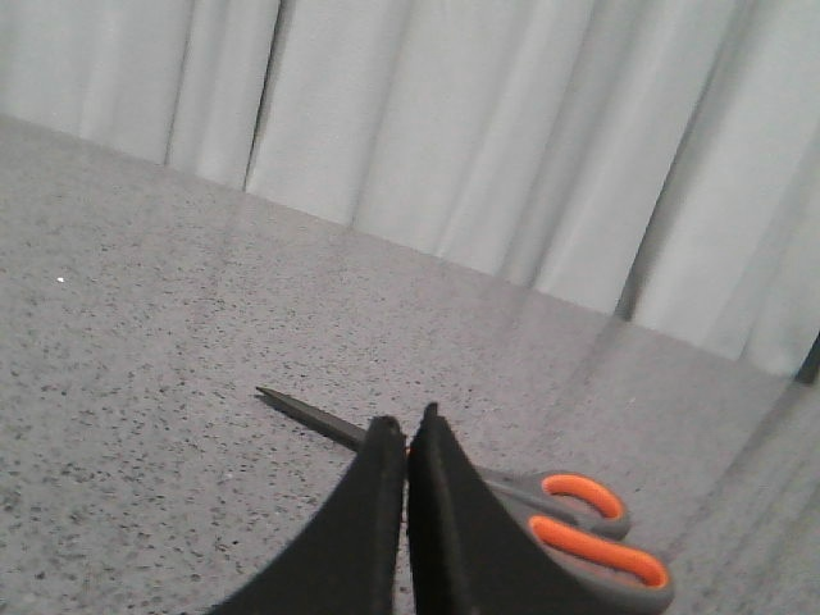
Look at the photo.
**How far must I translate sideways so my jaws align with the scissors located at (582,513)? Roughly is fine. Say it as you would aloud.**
right: eight centimetres

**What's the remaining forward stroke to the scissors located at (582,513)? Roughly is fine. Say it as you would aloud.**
thirteen centimetres

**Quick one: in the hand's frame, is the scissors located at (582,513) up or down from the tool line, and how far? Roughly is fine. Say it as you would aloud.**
down: thirteen centimetres

